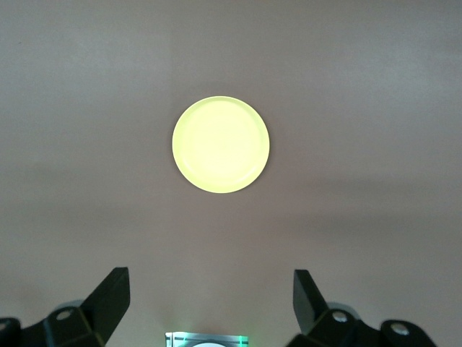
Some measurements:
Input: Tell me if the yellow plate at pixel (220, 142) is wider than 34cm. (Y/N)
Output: N
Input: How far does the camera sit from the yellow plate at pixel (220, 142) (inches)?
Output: 21.5in
